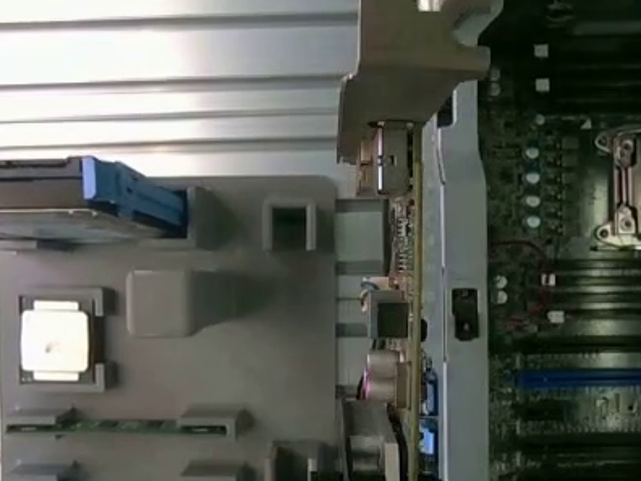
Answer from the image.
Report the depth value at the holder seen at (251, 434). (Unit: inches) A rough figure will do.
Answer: 16 in
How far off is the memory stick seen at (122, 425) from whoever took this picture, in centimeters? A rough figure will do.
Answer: 39 cm
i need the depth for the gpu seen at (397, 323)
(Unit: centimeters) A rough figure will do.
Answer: 15 cm
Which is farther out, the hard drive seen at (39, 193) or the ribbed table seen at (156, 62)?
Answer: the ribbed table
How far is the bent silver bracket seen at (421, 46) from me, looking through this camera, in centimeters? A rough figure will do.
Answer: 12 cm
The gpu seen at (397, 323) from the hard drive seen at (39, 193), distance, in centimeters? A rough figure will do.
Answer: 18 cm
